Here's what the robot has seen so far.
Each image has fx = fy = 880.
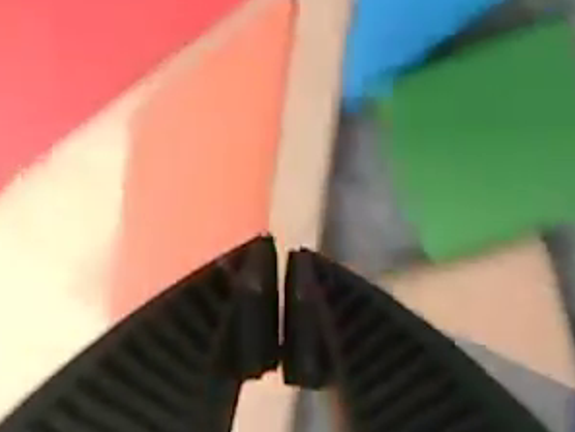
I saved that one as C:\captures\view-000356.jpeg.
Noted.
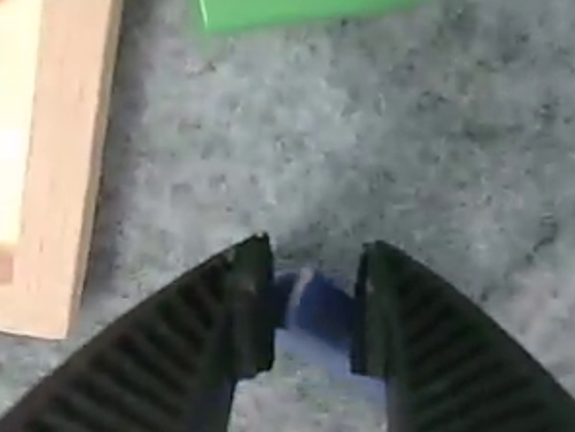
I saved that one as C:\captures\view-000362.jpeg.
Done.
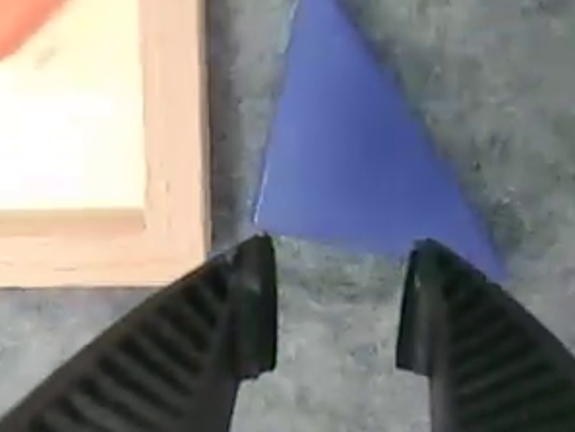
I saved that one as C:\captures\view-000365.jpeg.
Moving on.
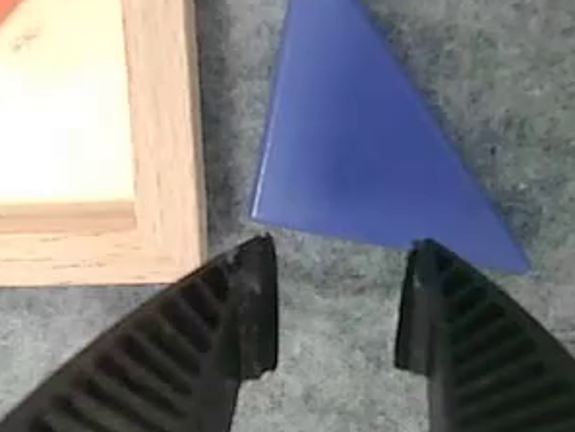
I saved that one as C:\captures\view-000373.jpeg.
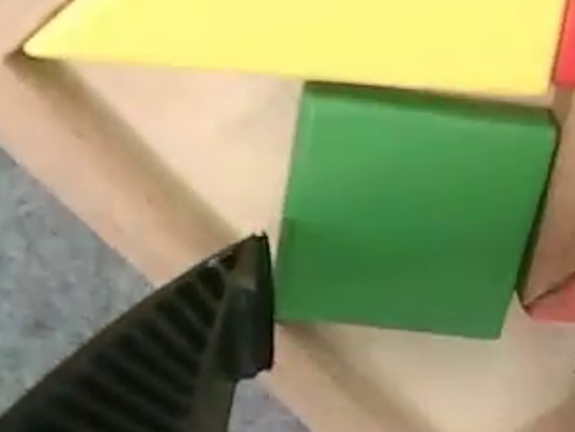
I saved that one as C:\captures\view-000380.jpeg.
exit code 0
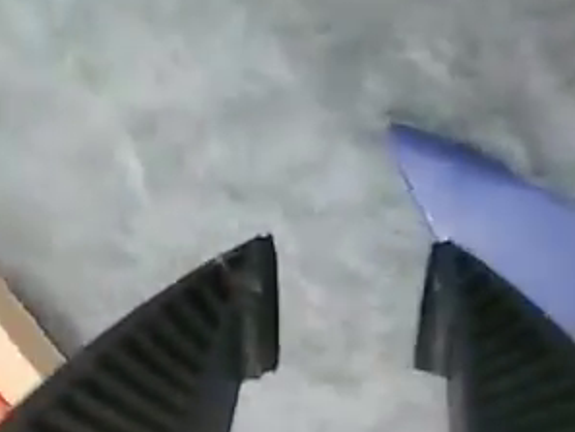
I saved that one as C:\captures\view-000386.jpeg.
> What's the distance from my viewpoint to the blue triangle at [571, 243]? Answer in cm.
15.4
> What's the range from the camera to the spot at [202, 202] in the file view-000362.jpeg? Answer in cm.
15.4
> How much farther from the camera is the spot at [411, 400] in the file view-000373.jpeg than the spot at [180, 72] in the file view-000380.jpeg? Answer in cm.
3.8
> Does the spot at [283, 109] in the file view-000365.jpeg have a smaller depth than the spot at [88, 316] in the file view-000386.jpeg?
yes
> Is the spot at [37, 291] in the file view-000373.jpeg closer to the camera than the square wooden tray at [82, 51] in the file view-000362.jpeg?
no
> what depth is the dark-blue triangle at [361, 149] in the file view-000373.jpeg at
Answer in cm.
14.3
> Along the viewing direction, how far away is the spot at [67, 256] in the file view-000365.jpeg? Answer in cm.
15.7
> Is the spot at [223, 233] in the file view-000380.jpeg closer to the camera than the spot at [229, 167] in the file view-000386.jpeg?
yes
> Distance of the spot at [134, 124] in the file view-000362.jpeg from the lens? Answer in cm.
14.7
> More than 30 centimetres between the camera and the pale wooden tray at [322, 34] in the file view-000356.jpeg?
no
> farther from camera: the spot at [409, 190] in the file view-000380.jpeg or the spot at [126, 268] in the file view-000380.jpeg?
spot at [126, 268] in the file view-000380.jpeg
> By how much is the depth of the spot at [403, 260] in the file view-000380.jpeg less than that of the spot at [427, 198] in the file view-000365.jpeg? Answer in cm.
2.5
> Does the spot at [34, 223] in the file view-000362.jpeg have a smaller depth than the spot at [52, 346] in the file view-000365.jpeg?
yes
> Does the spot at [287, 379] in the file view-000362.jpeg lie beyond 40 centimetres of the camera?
no
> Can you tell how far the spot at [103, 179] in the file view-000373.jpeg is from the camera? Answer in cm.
15.0
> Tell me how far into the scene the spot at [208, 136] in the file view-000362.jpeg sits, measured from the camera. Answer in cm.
14.8
